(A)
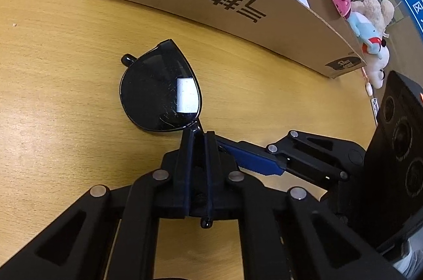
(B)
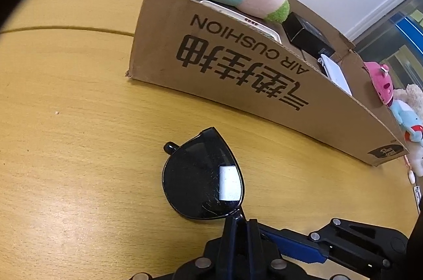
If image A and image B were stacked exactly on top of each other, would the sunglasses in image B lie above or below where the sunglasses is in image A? Below
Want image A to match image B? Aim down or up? Up
